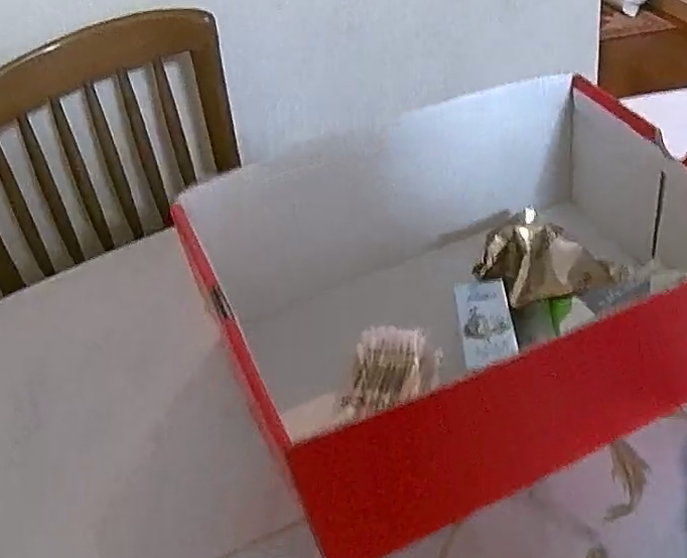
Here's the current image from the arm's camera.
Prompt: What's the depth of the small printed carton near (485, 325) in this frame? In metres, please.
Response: 0.419 metres

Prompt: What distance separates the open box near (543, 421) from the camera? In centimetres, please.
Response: 33.5 centimetres

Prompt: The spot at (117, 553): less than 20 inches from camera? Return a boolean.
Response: true

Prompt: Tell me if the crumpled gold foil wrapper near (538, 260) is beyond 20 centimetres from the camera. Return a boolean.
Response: true

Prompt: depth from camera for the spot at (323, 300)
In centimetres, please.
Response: 50.7 centimetres

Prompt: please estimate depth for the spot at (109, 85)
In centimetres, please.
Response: 110.6 centimetres

